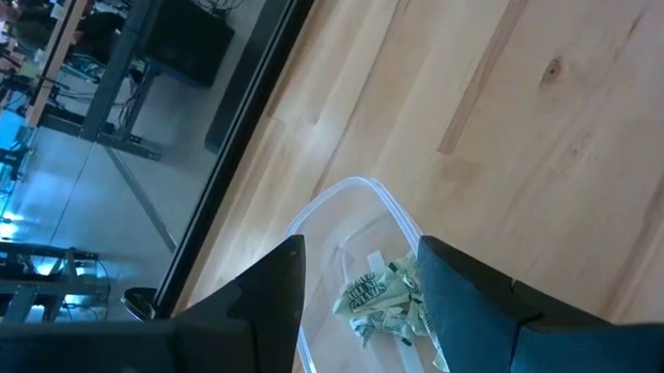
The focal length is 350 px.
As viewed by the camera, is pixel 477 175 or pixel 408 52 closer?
pixel 477 175

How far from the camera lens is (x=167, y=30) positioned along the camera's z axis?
6.818 ft

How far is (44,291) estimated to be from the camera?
2509 mm

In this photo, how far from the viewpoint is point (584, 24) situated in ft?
0.642

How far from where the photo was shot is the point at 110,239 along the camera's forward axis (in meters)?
2.899

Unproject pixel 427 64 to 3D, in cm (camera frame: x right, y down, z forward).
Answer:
(7.1, -9.1, 25.9)

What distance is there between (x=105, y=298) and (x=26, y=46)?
1.871 meters

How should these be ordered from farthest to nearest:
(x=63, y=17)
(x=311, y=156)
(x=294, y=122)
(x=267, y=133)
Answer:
(x=63, y=17) > (x=267, y=133) > (x=294, y=122) > (x=311, y=156)

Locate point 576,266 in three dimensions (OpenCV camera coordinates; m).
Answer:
(0.120, 0.039, 0.168)

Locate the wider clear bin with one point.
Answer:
[344, 257]

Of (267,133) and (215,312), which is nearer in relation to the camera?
(215,312)

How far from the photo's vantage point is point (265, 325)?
63 millimetres

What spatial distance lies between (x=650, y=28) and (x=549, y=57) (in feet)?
0.143

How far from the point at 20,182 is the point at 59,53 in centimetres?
233.9

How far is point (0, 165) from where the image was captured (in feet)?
11.875

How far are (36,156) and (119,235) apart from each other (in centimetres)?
187.2

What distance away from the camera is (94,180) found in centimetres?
348.9

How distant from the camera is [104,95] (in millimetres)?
2307
